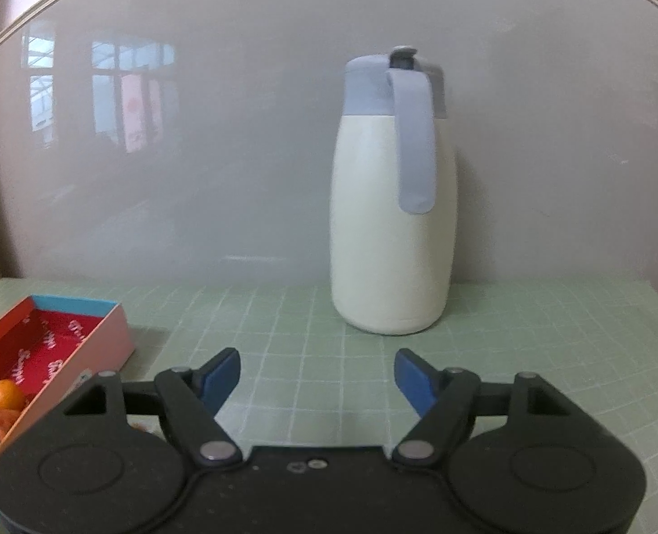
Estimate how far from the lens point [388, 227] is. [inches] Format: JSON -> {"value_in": 11.1}
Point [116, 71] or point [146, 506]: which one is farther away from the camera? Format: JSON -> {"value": "point [116, 71]"}
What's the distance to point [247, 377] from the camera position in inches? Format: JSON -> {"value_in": 11.0}
